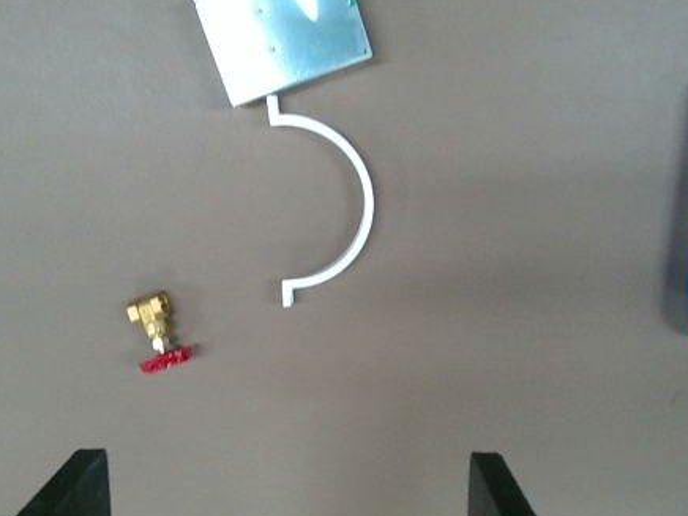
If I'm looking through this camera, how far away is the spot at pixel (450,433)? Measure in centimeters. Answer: The camera is 65.1 cm from the spot at pixel (450,433).
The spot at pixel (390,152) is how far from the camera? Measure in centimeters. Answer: 58.2 cm from the camera.
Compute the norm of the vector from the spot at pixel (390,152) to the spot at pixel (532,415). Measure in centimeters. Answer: ~31.5 cm
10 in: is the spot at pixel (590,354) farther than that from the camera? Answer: yep
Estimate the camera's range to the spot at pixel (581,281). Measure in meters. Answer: It's about 0.616 m away.
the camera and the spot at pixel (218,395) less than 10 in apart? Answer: nope
